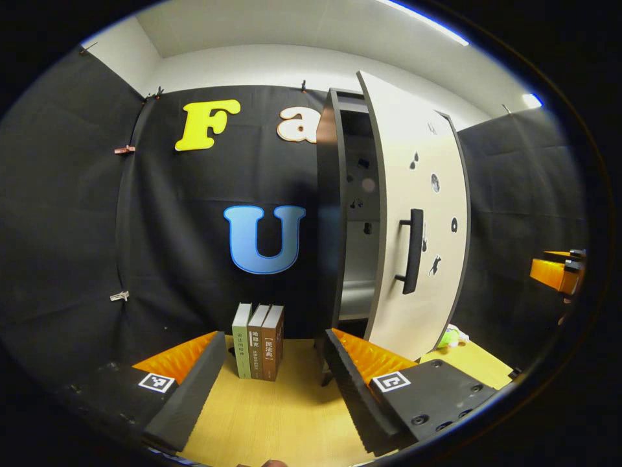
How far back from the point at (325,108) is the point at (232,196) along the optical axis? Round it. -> around 26 centimeters
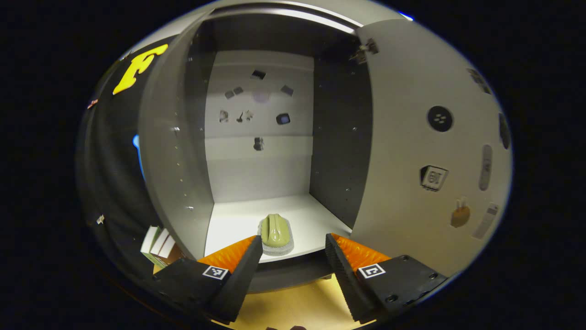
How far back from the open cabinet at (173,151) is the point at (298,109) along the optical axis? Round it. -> around 28 centimeters
